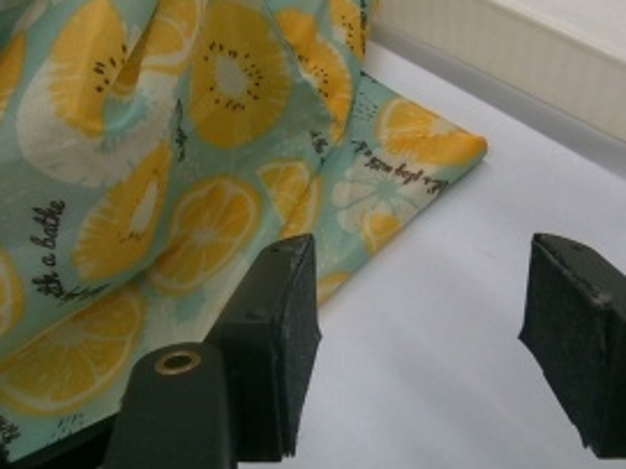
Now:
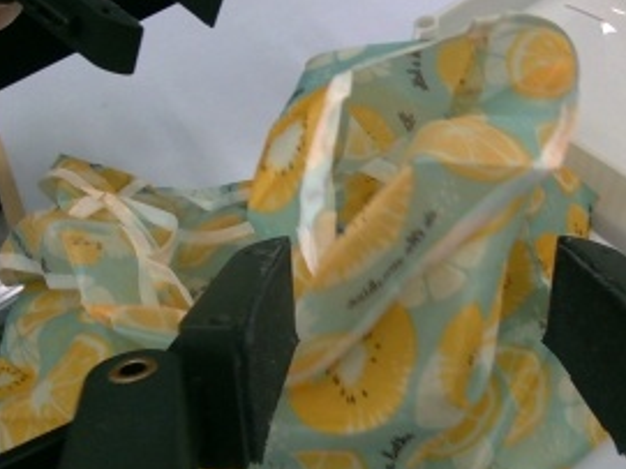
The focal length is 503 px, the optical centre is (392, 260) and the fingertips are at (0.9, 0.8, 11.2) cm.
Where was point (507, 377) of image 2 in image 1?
[270, 191]
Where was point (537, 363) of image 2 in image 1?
[305, 172]
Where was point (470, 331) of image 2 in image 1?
[94, 29]
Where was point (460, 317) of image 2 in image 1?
[81, 13]
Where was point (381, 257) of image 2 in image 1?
out of view
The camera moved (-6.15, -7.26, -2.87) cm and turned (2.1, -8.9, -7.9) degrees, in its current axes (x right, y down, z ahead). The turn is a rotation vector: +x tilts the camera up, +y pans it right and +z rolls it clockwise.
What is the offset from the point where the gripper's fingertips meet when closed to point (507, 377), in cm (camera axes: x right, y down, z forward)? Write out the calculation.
Match in image 1: (270, 191)
Lens distortion: small
Corrected for the turn = (270, 191) rotated by (-2.1, 8.9, 7.9) degrees = (359, 201)
Disparity in y = 201 − 377 = -176 px
Pixels from centre = 201 − 260 = -59 px
Depth = (focal length × move down − pixels from centre × move ahead) ÷ disparity = (503 × (-7.26) − (-59) × (-2.87)) ÷ (-176) = (-3651.78 − 169.33) ÷ (-176) = -3821.11 ÷ (-176) = 21.7 cm
Right of the camera = (x − centre x) × depth ÷ focal length = (507 − 392) × 21.7 ÷ 503 = 5.0 cm
Down from the camera = (y − centre y) × depth ÷ focal length = (377 − 260) × 21.7 ÷ 503 = 5.0 cm
From the fingertips = (right, down, depth) − fingertips = (5.0, 5.0, 21.7) − (0.9, 0.8, 11.2) = (4.1, 4.2, 10.5) cm
Between the fingers? no
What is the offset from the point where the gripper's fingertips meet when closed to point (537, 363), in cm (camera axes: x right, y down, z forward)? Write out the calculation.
Match in image 1: (305, 172)
Lens distortion: small
Corrected for the turn = (305, 172) rotated by (-2.1, 8.9, 7.9) degrees = (395, 186)
Disparity in y = 186 − 363 = -177 px
Pixels from centre = 186 − 260 = -74 px
Depth = (focal length × move down − pixels from centre × move ahead) ÷ disparity = (503 × (-7.26) − (-74) × (-2.87)) ÷ (-177) = (-3651.78 − 212.38) ÷ (-177) = -3864.16 ÷ (-177) = 21.8 cm
Right of the camera = (x − centre x) × depth ÷ focal length = (537 − 392) × 21.8 ÷ 503 = 6.3 cm
Down from the camera = (y − centre y) × depth ÷ focal length = (363 − 260) × 21.8 ÷ 503 = 4.5 cm
From the fingertips = (right, down, depth) − fingertips = (6.3, 4.5, 21.8) − (0.9, 0.8, 11.2) = (5.4, 3.7, 10.6) cm
Between the fingers? no
